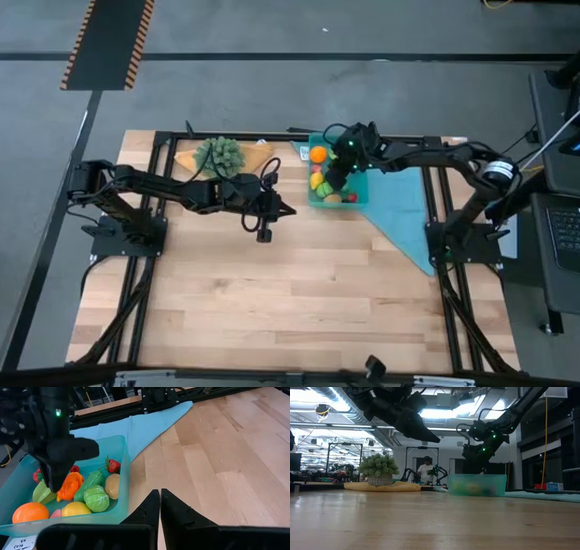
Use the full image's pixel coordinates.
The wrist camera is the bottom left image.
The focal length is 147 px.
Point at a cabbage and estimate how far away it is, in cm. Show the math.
Pixel: (97, 498)
Edge pixels: (86, 504), (106, 494)
Span in pixels = √((106 - 86)² + (504 - 494)²) = 22 px
Actual span ≈ 3.8 cm
Distance = focal length · actual span / span in pixels = 147 · 3.8 / 22 = 25.4 cm
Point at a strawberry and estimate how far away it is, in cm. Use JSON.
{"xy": [113, 466], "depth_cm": 32.5}
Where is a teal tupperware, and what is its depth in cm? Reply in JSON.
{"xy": [119, 448], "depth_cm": 35.0}
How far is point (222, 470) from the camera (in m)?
0.289
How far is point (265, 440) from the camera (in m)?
0.316
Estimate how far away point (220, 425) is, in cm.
38.1
